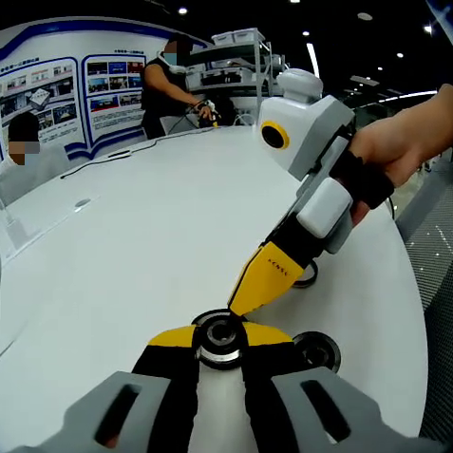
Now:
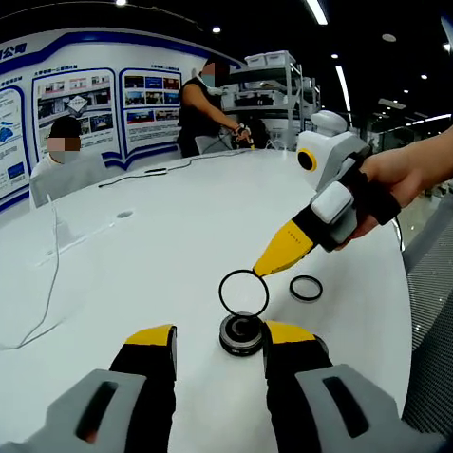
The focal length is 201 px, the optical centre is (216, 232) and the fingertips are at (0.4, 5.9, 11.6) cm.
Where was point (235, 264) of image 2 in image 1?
[206, 256]
